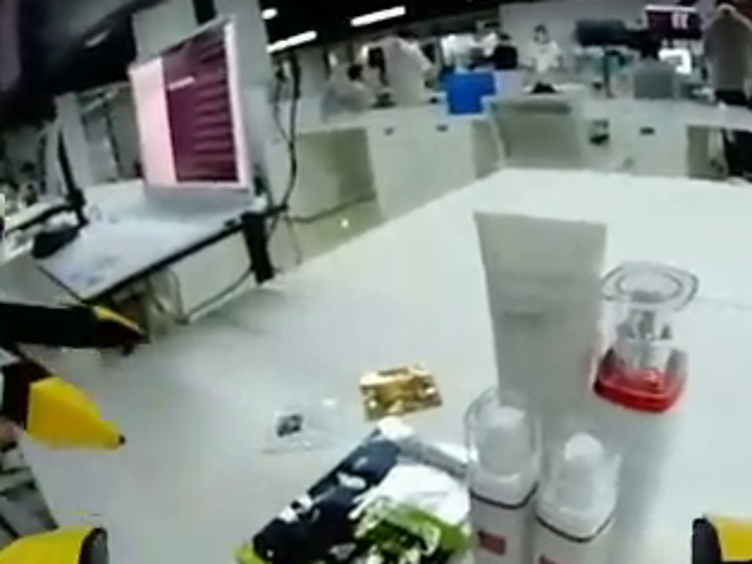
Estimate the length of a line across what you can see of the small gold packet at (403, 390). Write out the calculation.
Real span: about 6.3 cm
Edges: (364, 397), (435, 385)
Span in the image = sqrt((435 - 364)^2 + (397 - 385)^2) = 72 px
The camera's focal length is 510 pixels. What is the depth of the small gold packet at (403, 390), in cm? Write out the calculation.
Depth = focal length * real span / span in the image = 510 * 6.3 / 72 = 44.6 cm
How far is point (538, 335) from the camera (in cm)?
22.1
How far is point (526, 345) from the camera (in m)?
0.23
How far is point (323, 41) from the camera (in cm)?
491.5
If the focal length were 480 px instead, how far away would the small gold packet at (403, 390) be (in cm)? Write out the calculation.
Depth = focal length * real span / span in the image = 480 * 6.3 / 72 = 42.0 cm
